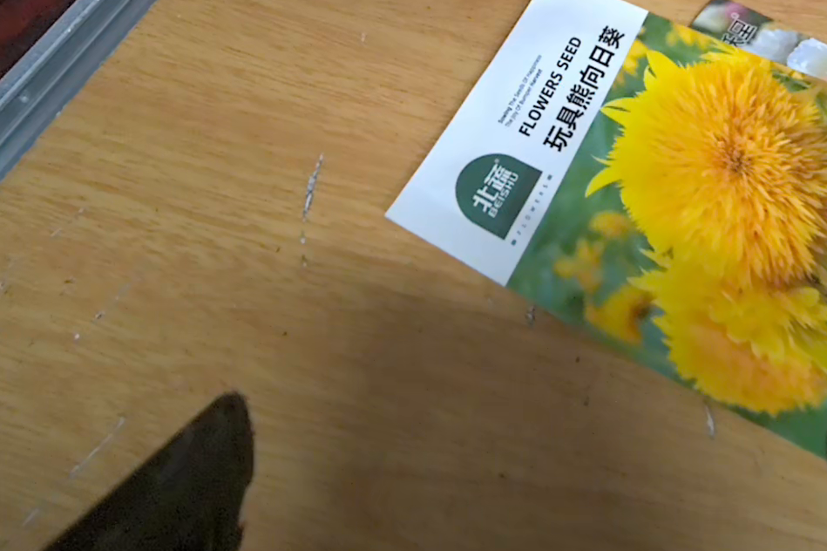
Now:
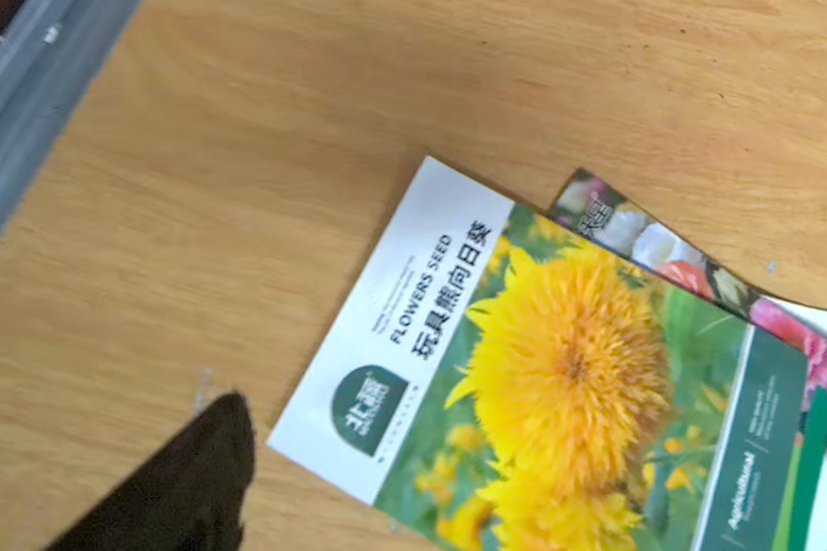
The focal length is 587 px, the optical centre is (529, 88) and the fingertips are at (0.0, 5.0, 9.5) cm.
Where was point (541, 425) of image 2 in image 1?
[701, 216]
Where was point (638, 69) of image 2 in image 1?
out of view
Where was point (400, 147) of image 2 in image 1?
out of view
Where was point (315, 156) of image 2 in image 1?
out of view
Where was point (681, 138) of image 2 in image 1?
out of view
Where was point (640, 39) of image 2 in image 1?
out of view
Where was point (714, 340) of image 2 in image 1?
out of view
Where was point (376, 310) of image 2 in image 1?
[502, 104]
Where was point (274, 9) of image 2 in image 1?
out of view
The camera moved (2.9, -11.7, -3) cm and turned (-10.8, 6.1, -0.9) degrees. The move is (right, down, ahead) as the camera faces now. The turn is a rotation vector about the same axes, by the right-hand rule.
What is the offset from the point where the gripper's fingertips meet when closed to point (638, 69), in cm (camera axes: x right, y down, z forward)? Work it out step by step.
In image 1: out of view, so can't triangulate
Depth by eye ≈ 30.3 cm
Right of the camera = (x - centre x) × depth / focal length = (638 - 529) × 30.3 / 587 = 5.6 cm
Down from the camera = (y - centre y) × depth / focal length = (69 - 88) × 30.3 / 587 = -1.0 cm
From the fingertips = (right, down, depth) - fingertips = (5.6, -1.0, 30.3) - (0.0, 5.0, 9.5) = (5.6, -6.0, 20.8) cm
Between the fingers? no
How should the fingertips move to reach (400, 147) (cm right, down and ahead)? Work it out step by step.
In image 1: out of view, so can't triangulate
Depth by eye ≈ 27.0 cm
Right of the camera = (x - centre x) × depth / focal length = (400 - 529) × 27.0 / 587 = -5.9 cm
Down from the camera = (y - centre y) × depth / focal length = (147 - 88) × 27.0 / 587 = 2.7 cm
From the fingertips = (right, down, depth) - fingertips = (-5.9, 2.7, 27.0) - (0.0, 5.0, 9.5) = (-5.9, -2.3, 17.5) cm
Between the fingers? no
